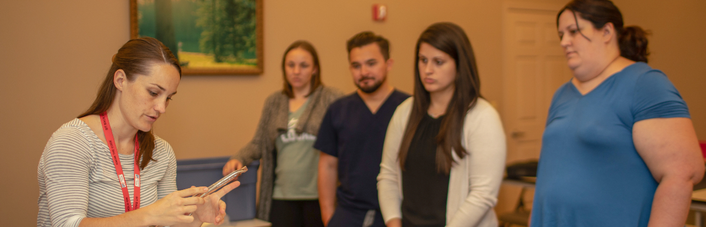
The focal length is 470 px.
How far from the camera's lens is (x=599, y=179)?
1.39 m

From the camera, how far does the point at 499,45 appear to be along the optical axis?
15.2 feet

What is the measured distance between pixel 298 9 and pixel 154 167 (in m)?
2.47

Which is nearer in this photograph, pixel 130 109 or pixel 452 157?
pixel 130 109

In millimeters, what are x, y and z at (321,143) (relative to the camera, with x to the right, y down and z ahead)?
(-149, 141, 2242)

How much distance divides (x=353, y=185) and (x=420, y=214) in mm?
419

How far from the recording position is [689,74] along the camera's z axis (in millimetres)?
4289

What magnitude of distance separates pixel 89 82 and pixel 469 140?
236 centimetres

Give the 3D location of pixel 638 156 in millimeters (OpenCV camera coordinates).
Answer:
(800, 121, 1325)

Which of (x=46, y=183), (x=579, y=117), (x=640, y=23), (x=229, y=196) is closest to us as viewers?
(x=46, y=183)

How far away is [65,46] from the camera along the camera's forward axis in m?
2.78

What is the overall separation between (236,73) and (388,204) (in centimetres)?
188

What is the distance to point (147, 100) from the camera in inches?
46.0

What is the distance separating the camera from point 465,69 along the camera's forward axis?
1714 millimetres

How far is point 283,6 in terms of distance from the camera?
3.50m

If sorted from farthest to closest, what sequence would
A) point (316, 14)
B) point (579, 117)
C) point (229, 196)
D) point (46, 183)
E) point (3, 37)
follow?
point (316, 14) → point (3, 37) → point (229, 196) → point (579, 117) → point (46, 183)

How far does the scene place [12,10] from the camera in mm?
2635

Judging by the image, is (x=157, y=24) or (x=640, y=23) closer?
(x=157, y=24)

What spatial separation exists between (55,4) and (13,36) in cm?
28

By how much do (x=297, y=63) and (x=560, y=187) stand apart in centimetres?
152

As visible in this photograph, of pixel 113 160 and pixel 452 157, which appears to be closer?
pixel 113 160

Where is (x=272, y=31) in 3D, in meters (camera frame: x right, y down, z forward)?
(-0.59, -0.60, 3.46)

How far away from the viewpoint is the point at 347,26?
381 centimetres
